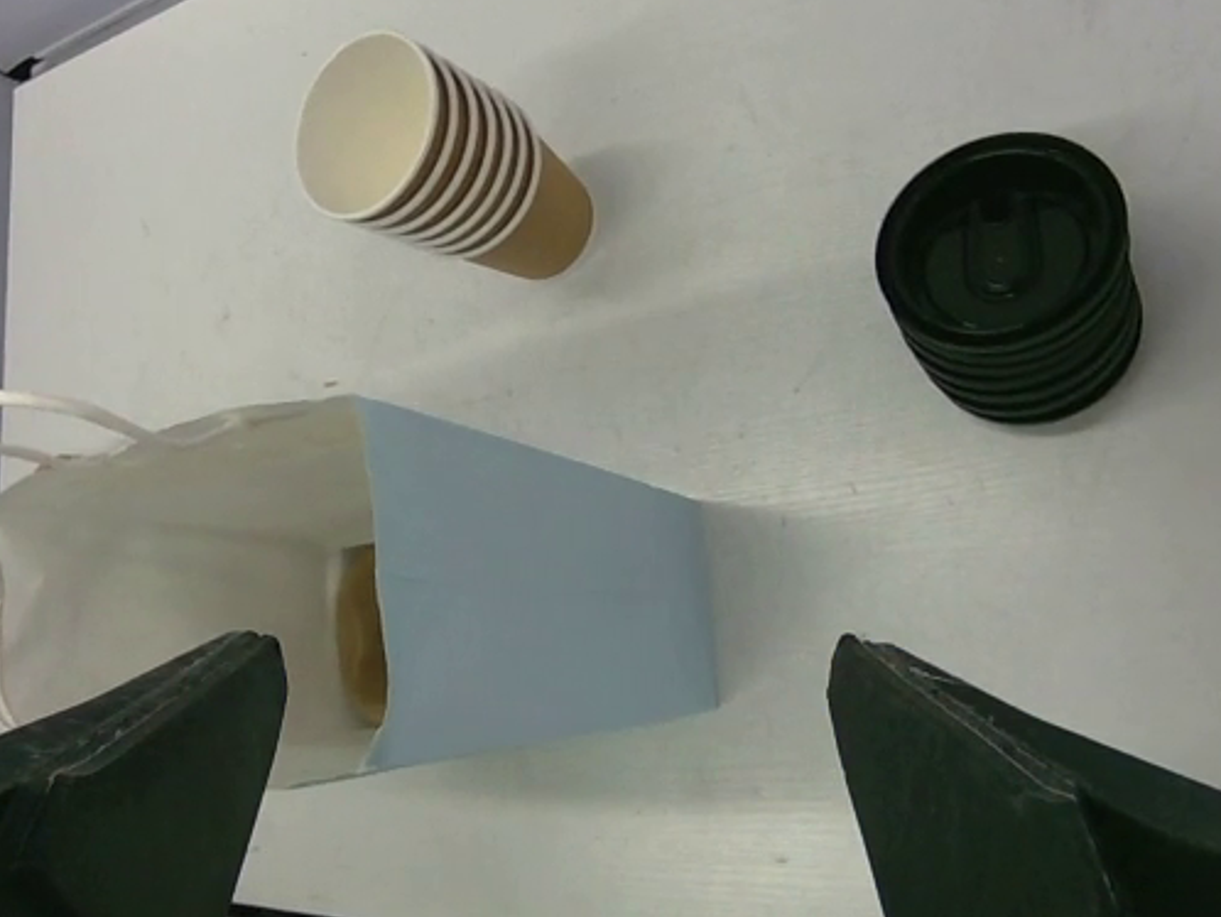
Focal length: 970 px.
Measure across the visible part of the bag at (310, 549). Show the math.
Real span ≈ 11.5 cm
Endpoints: (306, 781), (314, 403)
Span in the image = √((314 − 306)² + (781 − 403)²) = 378 px
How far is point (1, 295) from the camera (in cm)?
90.9
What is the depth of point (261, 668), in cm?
13.3
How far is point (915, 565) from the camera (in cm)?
45.8
